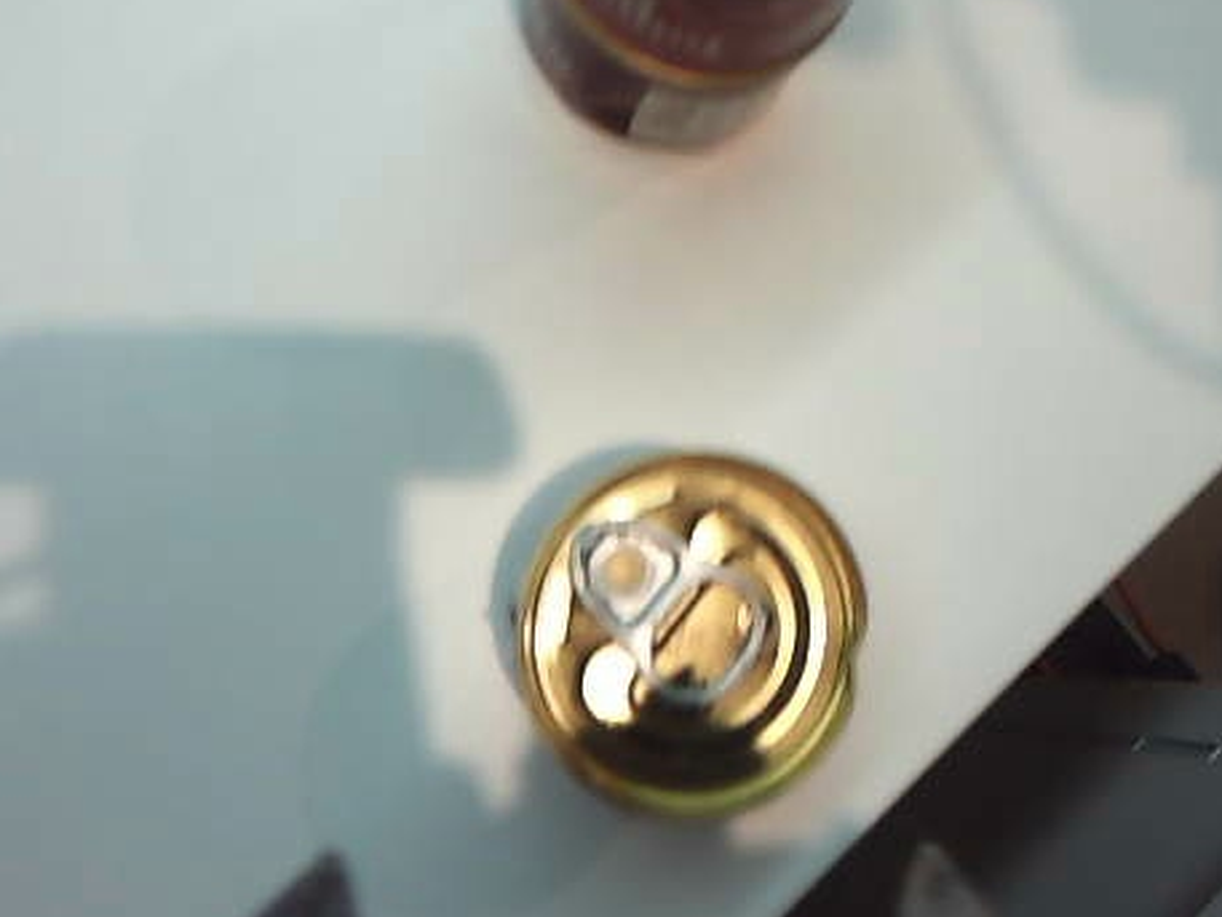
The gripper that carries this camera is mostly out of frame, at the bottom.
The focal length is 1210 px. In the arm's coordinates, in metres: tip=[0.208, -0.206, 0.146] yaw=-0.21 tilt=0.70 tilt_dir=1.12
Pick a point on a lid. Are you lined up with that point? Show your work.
Lid: at (691, 597)
Where the gripper would land if lowered vertically: (566, 767)
Gap right in the picture: about 0.017 m
Gap up in the picture: about 0.025 m
Picture right, in the arm's axes = (cos(yaw), sin(yaw)) = (cos(-0.21), sin(-0.21)) = (0.978, -0.208)
Picture up, in the arm's axes = (-sin(yaw), cos(yaw)) = (0.208, 0.978)
Move = gap right * picture right + gap up * picture up = 0.017 * (0.978, -0.208) + 0.025 * (0.208, 0.978) = (0.022, 0.021) m
New position = tip + move = (0.208, -0.206) + (0.022, 0.021) = (0.230, -0.185) m
Length of the move = sqrt(0.022^2 + 0.021^2) = 0.030 m
Lined up (within 0.02 m)? 0.030 >= 0.02, so no
